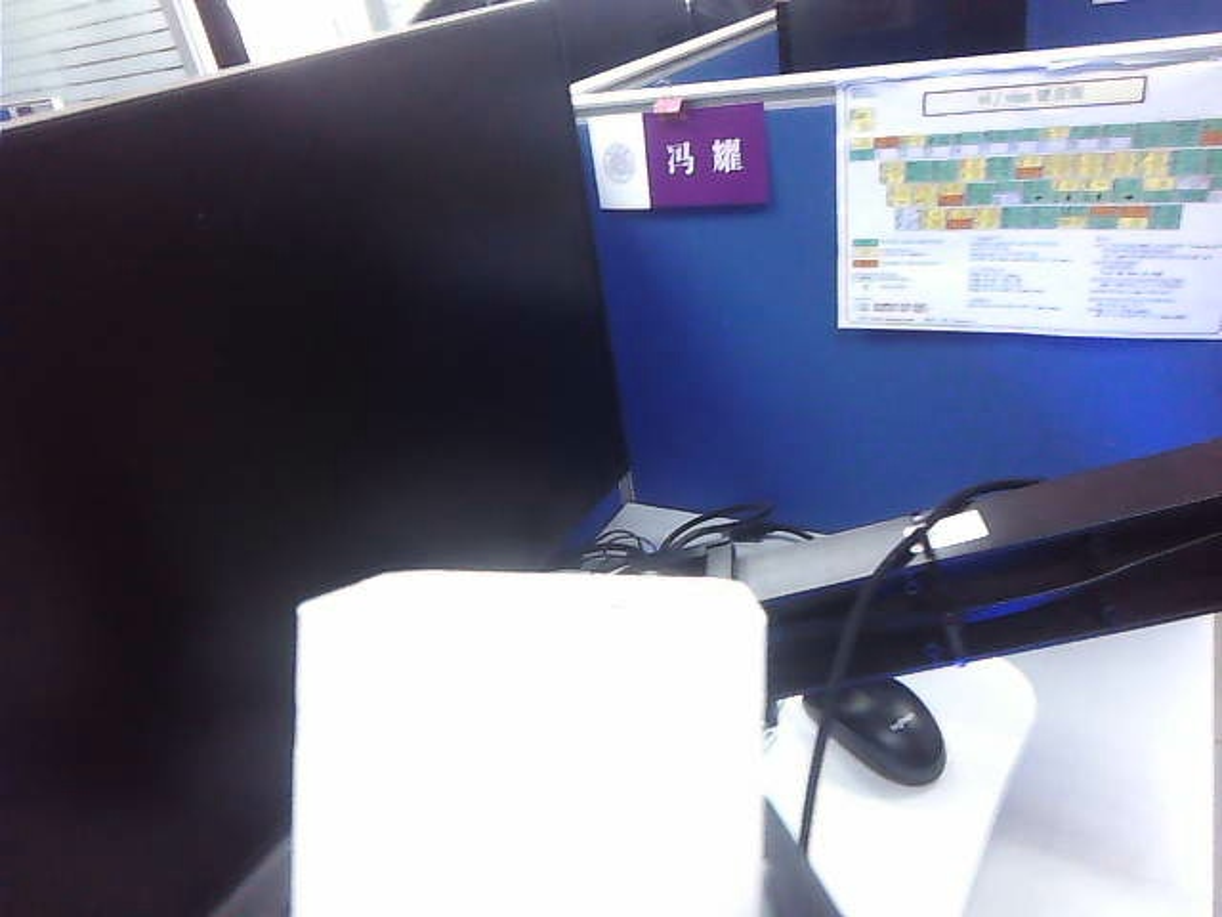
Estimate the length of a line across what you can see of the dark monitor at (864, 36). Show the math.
True span ≈ 28.5 cm
Endpoints: (779, 36), (1024, 36)
Apparent span = 1024 - 779 = 245 px
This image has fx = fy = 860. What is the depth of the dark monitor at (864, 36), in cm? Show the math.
Distance from the camera = focal length * true span / apparent span = 860 * 28.5 / 245 = 100.0 cm
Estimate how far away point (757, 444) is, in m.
0.911
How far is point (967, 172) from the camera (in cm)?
69.0
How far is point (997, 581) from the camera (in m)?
0.306
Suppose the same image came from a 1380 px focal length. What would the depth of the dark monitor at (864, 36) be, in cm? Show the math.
Distance from the camera = focal length * true span / apparent span = 1380 * 28.5 / 245 = 160.5 cm
